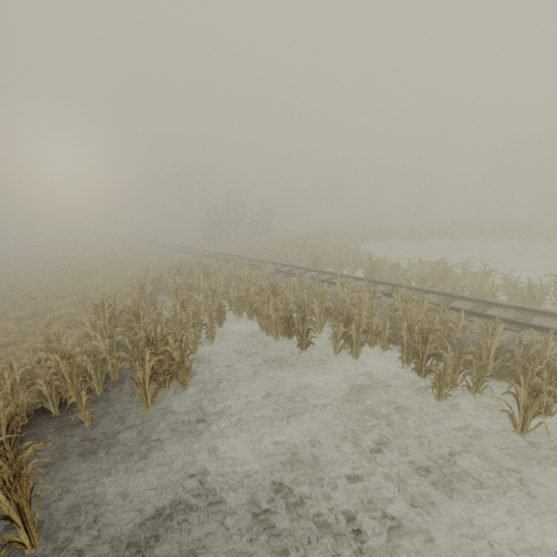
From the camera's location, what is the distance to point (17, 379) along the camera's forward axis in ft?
24.4

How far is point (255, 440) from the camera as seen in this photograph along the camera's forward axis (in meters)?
6.21

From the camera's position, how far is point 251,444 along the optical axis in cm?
612

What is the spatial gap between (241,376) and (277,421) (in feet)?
7.29

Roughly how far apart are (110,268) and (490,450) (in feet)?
89.7

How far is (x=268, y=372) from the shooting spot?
8805mm

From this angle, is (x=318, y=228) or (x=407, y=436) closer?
(x=407, y=436)

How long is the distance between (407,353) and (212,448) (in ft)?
19.7

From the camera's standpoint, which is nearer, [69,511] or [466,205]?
[69,511]

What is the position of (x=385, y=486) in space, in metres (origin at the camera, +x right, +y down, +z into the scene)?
(1.98, 3.82, 5.12)

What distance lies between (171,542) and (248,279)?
1337cm

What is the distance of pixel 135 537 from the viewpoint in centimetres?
445

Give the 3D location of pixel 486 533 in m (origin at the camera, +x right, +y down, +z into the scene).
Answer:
(3.24, 3.97, 4.35)

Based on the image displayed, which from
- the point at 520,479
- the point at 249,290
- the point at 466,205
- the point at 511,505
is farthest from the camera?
the point at 466,205

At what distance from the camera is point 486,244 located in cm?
3070

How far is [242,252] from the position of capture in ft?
95.1

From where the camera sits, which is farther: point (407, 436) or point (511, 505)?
point (407, 436)

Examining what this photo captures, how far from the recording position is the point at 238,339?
11.0 metres

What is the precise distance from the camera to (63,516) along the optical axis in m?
4.79

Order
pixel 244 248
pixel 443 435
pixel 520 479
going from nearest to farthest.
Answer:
pixel 520 479 < pixel 443 435 < pixel 244 248

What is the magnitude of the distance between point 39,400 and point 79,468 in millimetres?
2489
